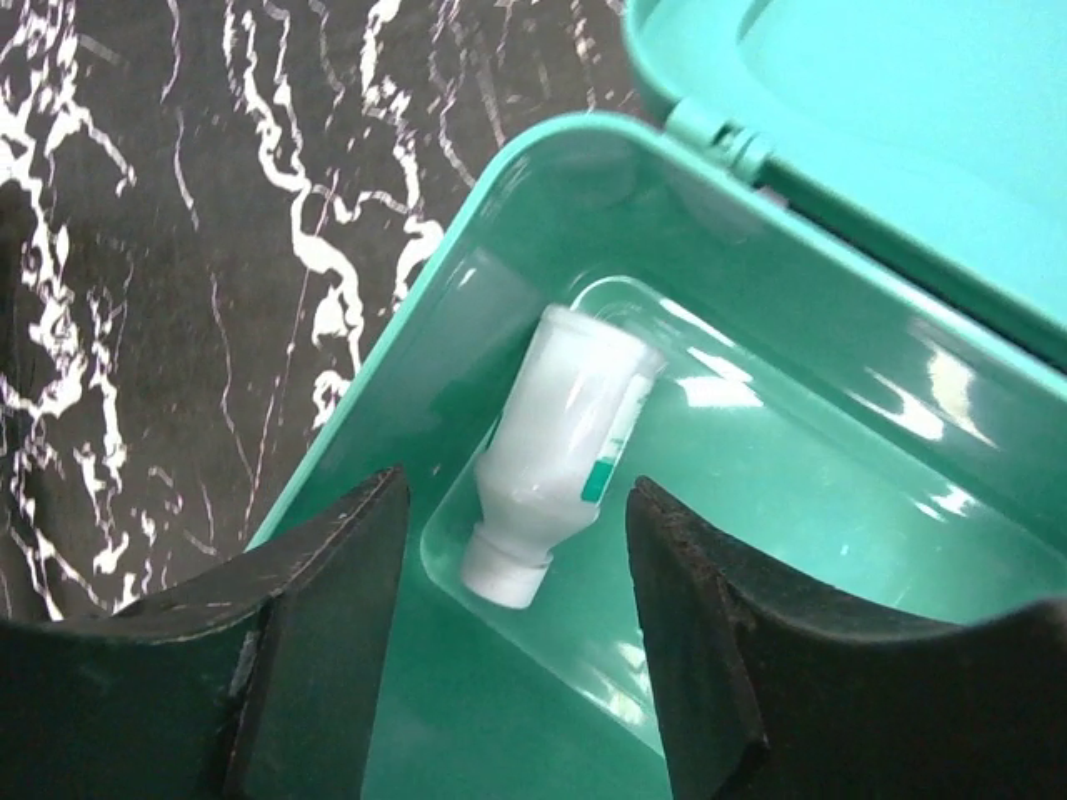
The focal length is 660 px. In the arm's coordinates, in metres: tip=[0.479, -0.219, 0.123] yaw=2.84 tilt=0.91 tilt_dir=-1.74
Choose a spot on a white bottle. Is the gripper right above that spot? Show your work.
White bottle: at (561, 450)
Spot straight below the gripper: (549, 469)
Gap right in the image: about 0.004 m
Gap up in the image: about 0.005 m
Image right, in the arm's axes = (cos(yaw), sin(yaw)) = (cos(2.84), sin(2.84)) = (-0.955, 0.297)
Image up, in the arm's axes = (-sin(yaw), cos(yaw)) = (-0.297, -0.955)
Move = gap right * image right + gap up * image up = 0.004 * (-0.955, 0.297) + 0.005 * (-0.297, -0.955) = (-0.005, -0.004) m
Goal = tip + move = (0.479, -0.219) + (-0.005, -0.004) = (0.474, -0.223) m
Distance to move = sqrt((-0.005)^2 + (-0.004)^2) = 0.006 m
Lined up (within 0.02 m)? 0.006 < 0.02, so yes
